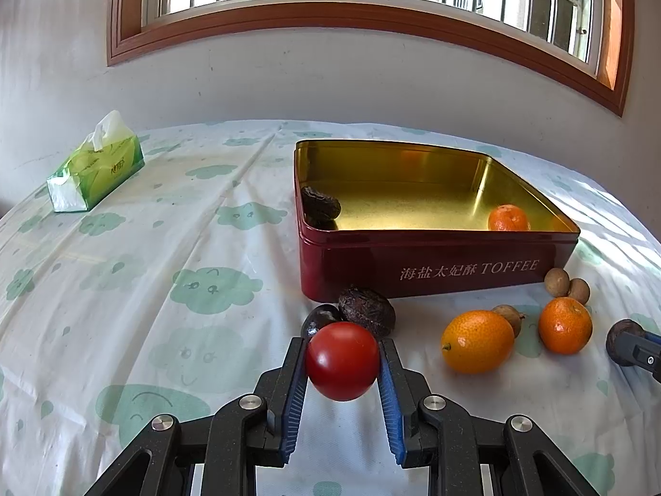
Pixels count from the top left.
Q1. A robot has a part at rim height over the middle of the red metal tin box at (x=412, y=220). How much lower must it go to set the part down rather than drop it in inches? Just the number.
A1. 1.9

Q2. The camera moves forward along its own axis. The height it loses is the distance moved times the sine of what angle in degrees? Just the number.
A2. 37

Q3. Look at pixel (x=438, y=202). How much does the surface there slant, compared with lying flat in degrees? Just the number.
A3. 1

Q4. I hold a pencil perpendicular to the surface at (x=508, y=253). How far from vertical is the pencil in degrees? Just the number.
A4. 88

